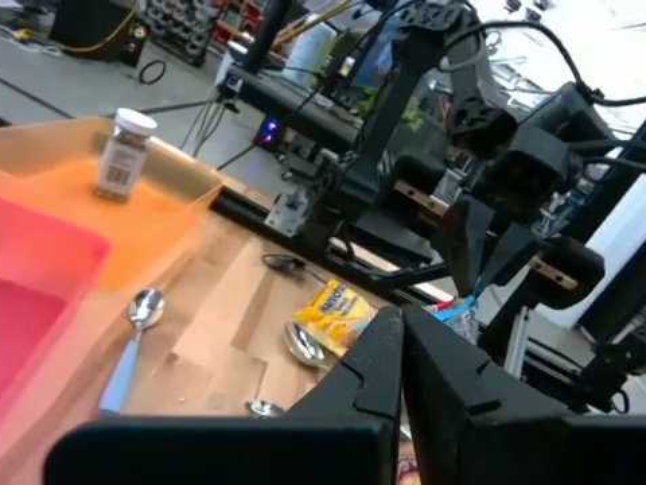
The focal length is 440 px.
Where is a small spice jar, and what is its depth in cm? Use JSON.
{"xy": [124, 154], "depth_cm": 53.0}
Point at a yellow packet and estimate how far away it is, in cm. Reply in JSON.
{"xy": [337, 314], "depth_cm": 53.4}
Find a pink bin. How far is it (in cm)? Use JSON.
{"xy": [14, 262], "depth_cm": 36.0}
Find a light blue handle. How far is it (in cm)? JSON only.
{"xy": [116, 392], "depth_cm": 31.3}
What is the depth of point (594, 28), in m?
4.415
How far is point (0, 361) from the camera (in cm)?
30.2
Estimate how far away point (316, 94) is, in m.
1.333
